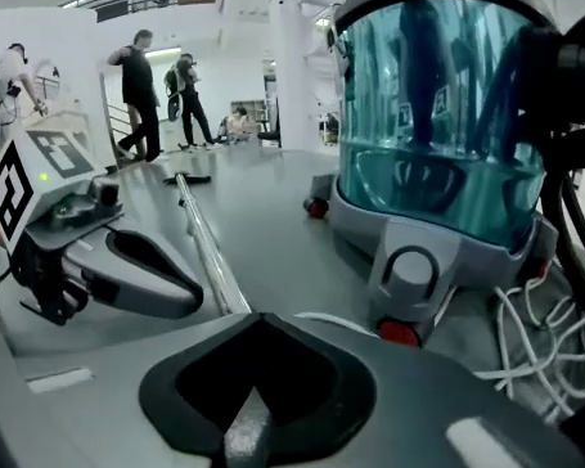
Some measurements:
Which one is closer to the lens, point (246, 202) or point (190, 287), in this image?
point (190, 287)

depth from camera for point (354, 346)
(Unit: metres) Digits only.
0.070

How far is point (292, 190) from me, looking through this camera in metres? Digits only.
0.597

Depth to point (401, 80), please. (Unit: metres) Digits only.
0.135

